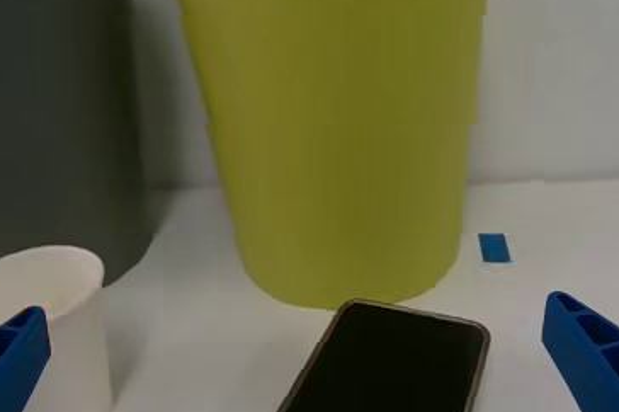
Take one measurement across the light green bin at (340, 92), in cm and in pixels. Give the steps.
Physical size: about 16.4 cm
Opposite edges: (208, 122), (475, 94)
Size in the image = sqrt((475 - 208)^2 + (122 - 94)^2) = 268 px
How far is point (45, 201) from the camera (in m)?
0.425
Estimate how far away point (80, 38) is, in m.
0.407
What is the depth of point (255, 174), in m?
0.398
